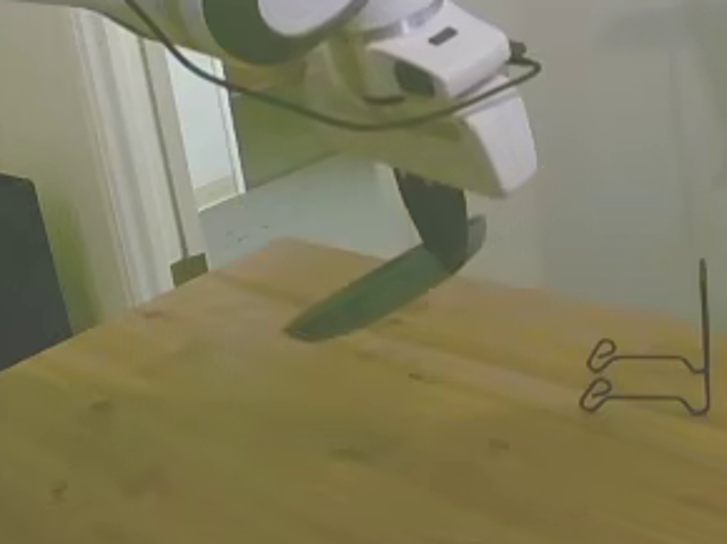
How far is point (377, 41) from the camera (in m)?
0.63
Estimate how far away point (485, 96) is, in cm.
62.6
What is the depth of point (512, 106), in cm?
63.4
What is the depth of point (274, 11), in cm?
55.5
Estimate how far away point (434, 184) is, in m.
0.70
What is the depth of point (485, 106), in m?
0.62
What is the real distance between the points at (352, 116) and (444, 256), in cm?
12.8
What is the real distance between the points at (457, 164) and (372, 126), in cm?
8.6
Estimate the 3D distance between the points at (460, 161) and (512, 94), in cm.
5.9
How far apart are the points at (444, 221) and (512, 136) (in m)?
0.12
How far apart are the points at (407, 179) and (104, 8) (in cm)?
24.5
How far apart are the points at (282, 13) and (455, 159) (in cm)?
16.6
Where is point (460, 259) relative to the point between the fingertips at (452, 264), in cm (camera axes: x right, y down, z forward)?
0.6, -0.5, -1.0
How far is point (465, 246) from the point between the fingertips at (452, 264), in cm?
2.1
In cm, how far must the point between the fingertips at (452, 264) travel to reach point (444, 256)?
2.1
